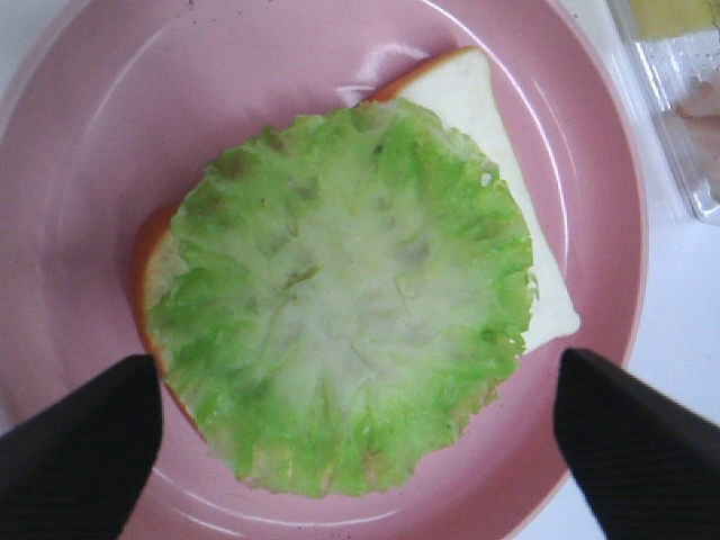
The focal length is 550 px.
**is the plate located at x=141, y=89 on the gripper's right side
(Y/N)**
N

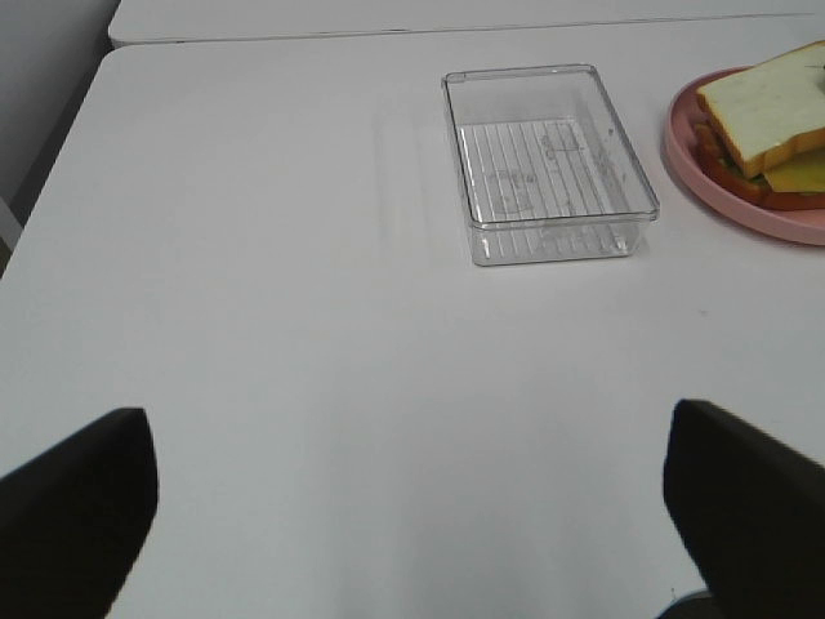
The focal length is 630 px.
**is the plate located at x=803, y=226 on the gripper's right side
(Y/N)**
Y

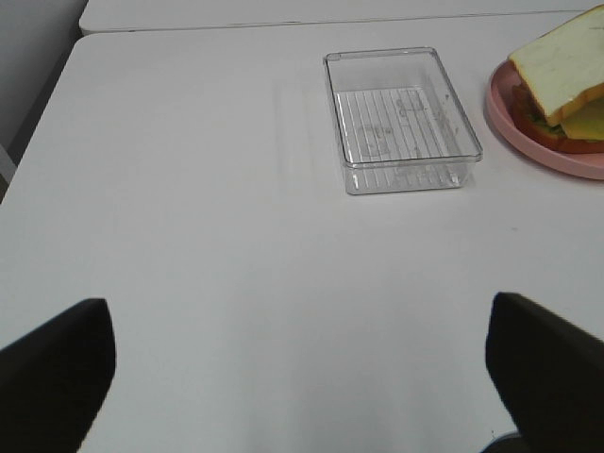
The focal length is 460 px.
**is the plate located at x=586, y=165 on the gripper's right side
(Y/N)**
Y

